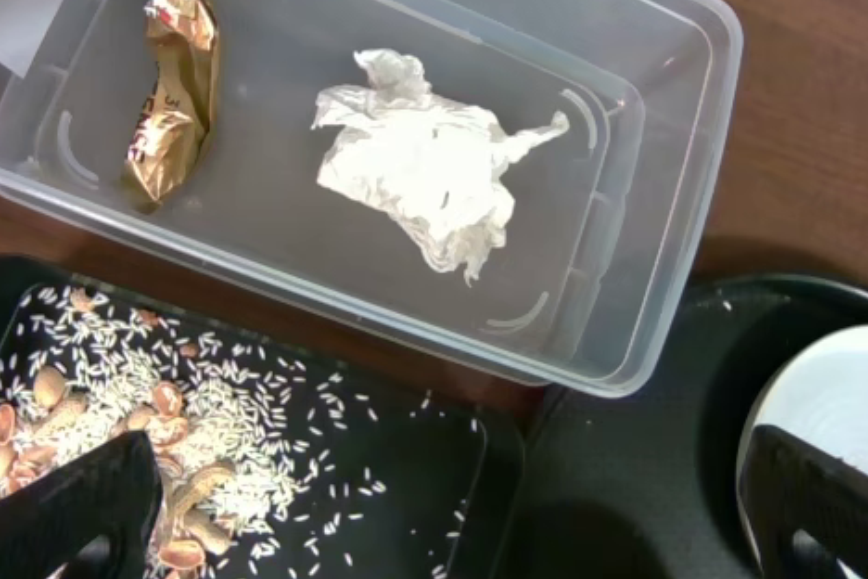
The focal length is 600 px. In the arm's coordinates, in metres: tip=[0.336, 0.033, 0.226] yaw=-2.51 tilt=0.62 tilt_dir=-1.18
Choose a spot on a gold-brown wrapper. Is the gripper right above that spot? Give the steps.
Gold-brown wrapper: pixel (171, 136)
Going straight down, the gripper lands at: (377, 373)
Error right in the image ≈ -0.104 m
Error up in the image ≈ 0.115 m
Image right, in the arm's axes = (cos(yaw), sin(yaw)) = (cos(-2.51), sin(-2.51)) = (-0.807, -0.590)
Image up, in the arm's axes = (-sin(yaw), cos(yaw)) = (0.590, -0.807)
Move = error right · image right + error up · image up = -0.104 · (-0.807, -0.590) + 0.115 · (0.590, -0.807) = (0.152, -0.031) m
Target = tip + move = (0.336, 0.033) + (0.152, -0.031) = (0.488, 0.002) m
Distance to move = √(0.152² + (-0.031)²) = 0.155 m
Lined up (within 0.02 m)? 0.155 ≥ 0.02, so no
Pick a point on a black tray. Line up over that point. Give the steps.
Black tray: pixel (444, 451)
Going straight down, the gripper lands at: (377, 373)
Error right in the image ≈ 0.036 m
Error up in the image ≈ -0.042 m
Image right, in the arm's axes = (cos(yaw), sin(yaw)) = (cos(-2.51), sin(-2.51)) = (-0.807, -0.590)
Image up, in the arm's axes = (-sin(yaw), cos(yaw)) = (0.590, -0.807)
Move = error right · image right + error up · image up = 0.036 · (-0.807, -0.590) + (-0.042) · (0.590, -0.807) = (-0.054, 0.013) m
Target = tip + move = (0.336, 0.033) + (-0.054, 0.013) = (0.282, 0.046) m
Distance to move = √((-0.054)² + 0.013²) = 0.056 m
Lined up before the move (within 0.02 m)? 0.056 ≥ 0.02, so no
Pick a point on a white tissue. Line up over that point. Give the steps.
White tissue: pixel (423, 153)
Going straight down, the gripper lands at: (377, 373)
Error right in the image ≈ 0.017 m
Error up in the image ≈ 0.109 m
Image right, in the arm's axes = (cos(yaw), sin(yaw)) = (cos(-2.51), sin(-2.51)) = (-0.807, -0.590)
Image up, in the arm's axes = (-sin(yaw), cos(yaw)) = (0.590, -0.807)
Move = error right · image right + error up · image up = 0.017 · (-0.807, -0.590) + 0.109 · (0.590, -0.807) = (0.051, -0.098) m
Target = tip + move = (0.336, 0.033) + (0.051, -0.098) = (0.387, -0.065) m
Distance to move = √(0.051² + (-0.098)²) = 0.110 m
Lined up before the move (within 0.02 m)? 0.110 ≥ 0.02, so no
